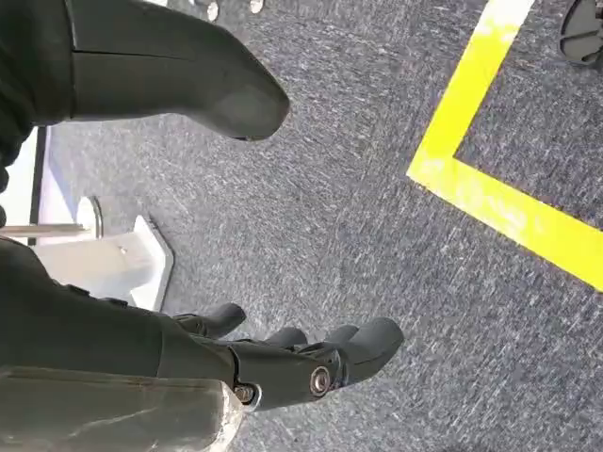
Q: distance between the spot at 158,209 and the spot at 254,310? I need it in inches. Digits only.

21.8

Depth to the spot at 339,48, please. I need it in inches. Digits only.

30.3

Give the depth of the spot at 105,274 relative to the camera. I need it in inches. Digits only.

49.1

Find how much deeper the spot at 365,145 is than the spot at 539,182 in this image. I need it in inches. Digits only.

7.8

Need depth of the spot at 453,180 from the camera. I need it in inches. Digits only.

24.7

What is the depth value of the spot at 254,310? I need it in inches. Digits only.

39.4

How far away does the spot at 158,209 sit from the point where this was shot? I need it in inches. Digits only.

52.4

